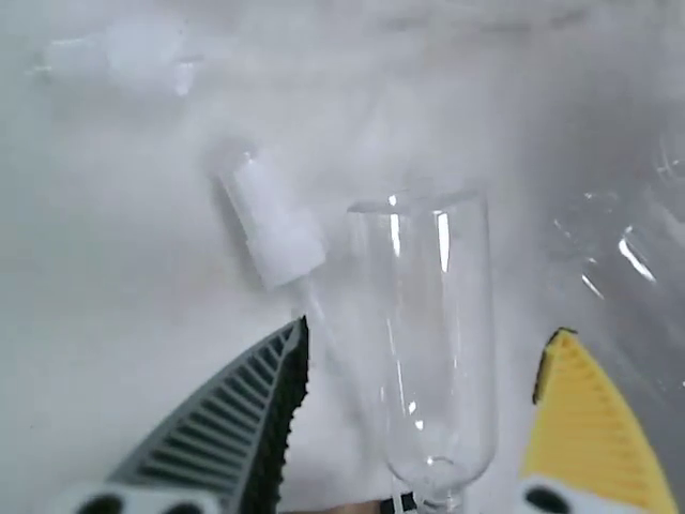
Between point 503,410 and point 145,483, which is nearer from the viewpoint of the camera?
point 145,483

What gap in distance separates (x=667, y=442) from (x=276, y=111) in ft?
0.656

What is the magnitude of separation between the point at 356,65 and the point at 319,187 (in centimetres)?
4.3

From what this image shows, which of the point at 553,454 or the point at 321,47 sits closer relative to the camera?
the point at 553,454

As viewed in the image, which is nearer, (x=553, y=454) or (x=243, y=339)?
(x=553, y=454)

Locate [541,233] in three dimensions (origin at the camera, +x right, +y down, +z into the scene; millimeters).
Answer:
(71, -10, 175)

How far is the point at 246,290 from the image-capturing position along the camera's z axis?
0.180 meters

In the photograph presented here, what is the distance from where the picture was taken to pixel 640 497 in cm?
7.3

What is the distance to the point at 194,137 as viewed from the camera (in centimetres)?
16.9

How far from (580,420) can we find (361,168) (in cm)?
11.1

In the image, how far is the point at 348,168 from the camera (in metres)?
0.172

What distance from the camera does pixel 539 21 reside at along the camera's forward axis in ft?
0.513

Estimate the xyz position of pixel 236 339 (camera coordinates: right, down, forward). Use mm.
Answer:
(-41, 30, 184)

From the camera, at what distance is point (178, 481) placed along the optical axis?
0.085 meters

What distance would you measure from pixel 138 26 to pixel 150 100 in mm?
23

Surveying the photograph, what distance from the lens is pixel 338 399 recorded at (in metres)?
0.194

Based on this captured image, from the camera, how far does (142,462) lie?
86 mm

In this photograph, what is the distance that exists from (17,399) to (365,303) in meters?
0.144

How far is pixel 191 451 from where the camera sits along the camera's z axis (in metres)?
0.089

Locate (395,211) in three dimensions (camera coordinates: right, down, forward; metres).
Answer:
(0.019, -0.018, 0.175)

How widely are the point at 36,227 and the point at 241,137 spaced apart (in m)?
0.082
